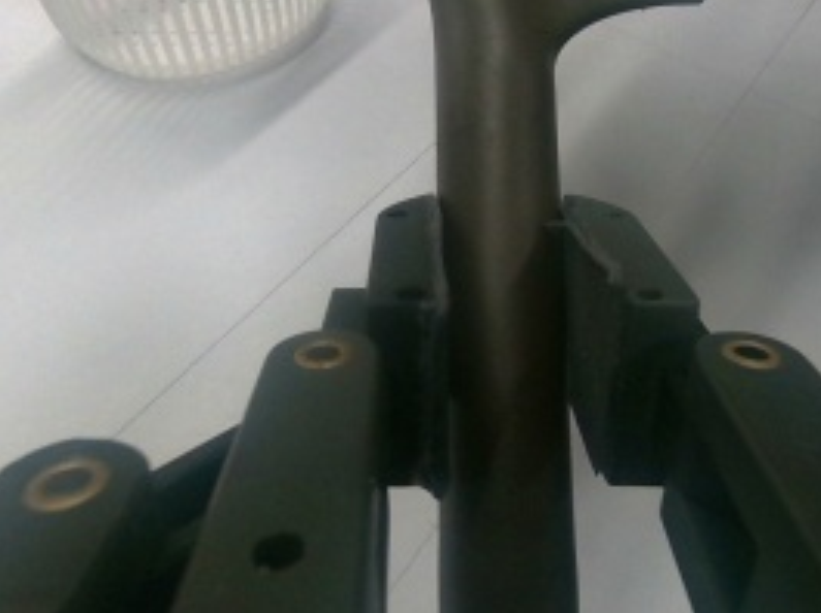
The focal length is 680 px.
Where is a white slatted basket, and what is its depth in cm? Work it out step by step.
Location: (178, 10)
Edge pixels: (51, 13), (323, 13)
Apparent size = 323 - 51 = 272 px
Real size ≈ 11.0 cm
Depth = focal length * real size / apparent size = 680 * 11.0 / 272 = 27.5 cm
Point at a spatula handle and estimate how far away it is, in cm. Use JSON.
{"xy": [506, 134], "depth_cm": 9.5}
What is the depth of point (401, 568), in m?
0.18
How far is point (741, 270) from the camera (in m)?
0.25
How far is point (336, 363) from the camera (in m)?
0.08
